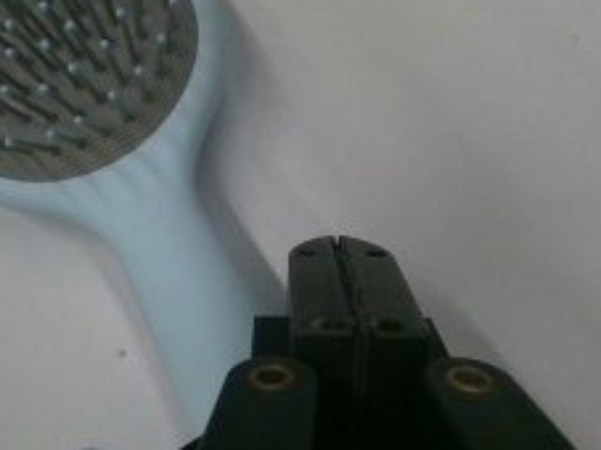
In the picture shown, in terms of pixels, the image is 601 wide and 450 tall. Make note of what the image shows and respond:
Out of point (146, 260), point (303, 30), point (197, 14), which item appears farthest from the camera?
point (303, 30)

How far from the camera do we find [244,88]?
142 mm

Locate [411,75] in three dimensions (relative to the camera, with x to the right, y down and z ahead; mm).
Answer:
(27, -36, 142)

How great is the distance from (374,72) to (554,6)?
0.049 meters

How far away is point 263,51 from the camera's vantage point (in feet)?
0.476

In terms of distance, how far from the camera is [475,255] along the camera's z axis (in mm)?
128

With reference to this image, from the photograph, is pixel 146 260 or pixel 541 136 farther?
pixel 541 136

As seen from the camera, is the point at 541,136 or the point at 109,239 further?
the point at 541,136

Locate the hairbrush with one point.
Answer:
[22,43]

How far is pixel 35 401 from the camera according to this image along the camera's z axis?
0.121 m

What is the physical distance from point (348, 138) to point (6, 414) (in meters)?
0.098

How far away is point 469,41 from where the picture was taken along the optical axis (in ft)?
0.474

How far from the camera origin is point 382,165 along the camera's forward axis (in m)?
0.135

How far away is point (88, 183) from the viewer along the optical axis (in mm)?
109

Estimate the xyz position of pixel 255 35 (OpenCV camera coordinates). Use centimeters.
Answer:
(-1.2, -4.8, 14.7)

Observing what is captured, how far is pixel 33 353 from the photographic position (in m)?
0.124

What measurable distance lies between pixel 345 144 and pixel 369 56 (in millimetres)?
24

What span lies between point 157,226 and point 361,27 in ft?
0.248
